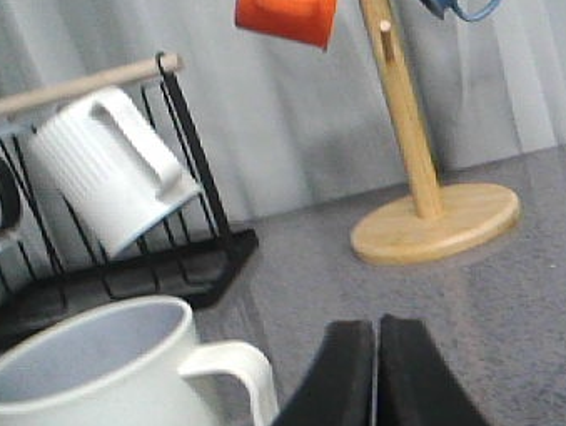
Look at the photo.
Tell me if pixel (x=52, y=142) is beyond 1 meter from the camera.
nope
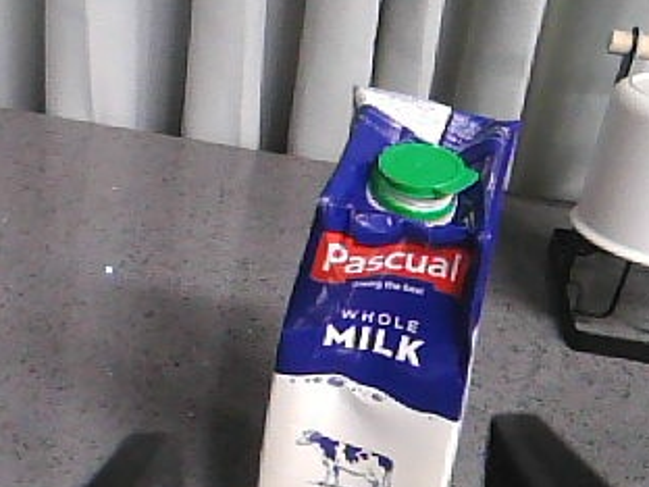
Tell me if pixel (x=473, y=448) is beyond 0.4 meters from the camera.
yep
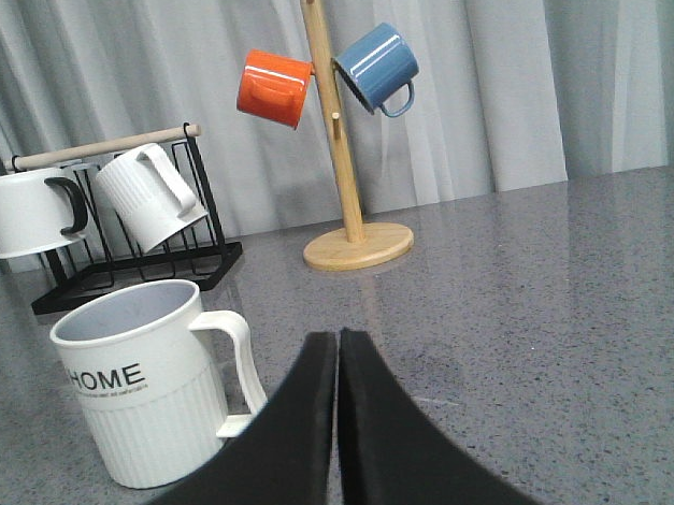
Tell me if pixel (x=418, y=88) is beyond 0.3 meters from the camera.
yep
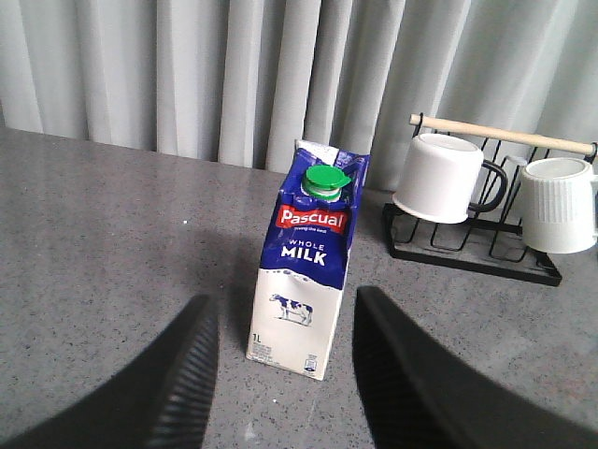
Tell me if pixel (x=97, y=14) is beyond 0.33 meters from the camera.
yep
